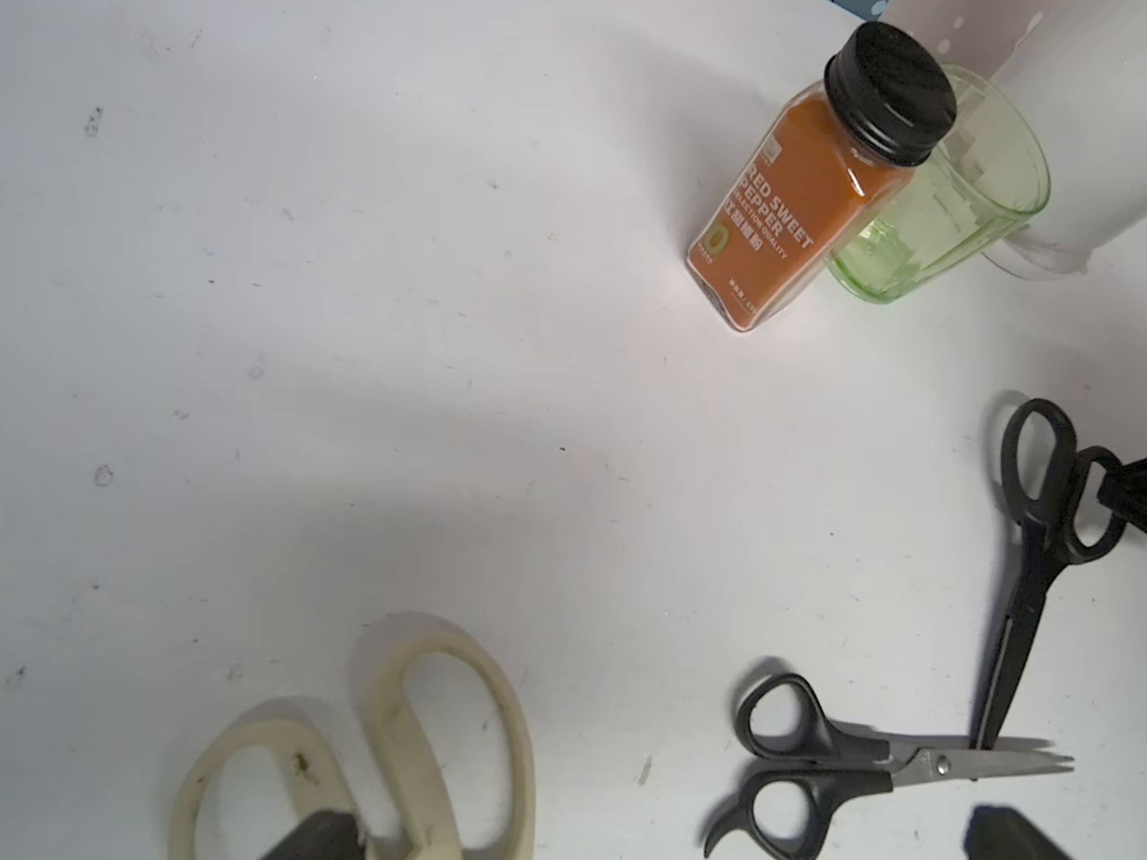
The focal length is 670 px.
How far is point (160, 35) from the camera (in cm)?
22.7
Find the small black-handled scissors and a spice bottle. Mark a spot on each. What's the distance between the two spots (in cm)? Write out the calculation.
Small black-handled scissors: at (838, 764), depth ≈ 23.4 cm
Spice bottle: at (845, 148), depth ≈ 21.5 cm
Offset across the image ≈ 19.5 cm
Depth offset = 23.4 - 21.5 = 1.9 cm
Total distance = √(offset across the image² + depth offset²) = √(19.5² + 1.9²) = 19.6 cm
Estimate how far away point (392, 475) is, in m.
0.21
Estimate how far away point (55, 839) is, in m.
0.15
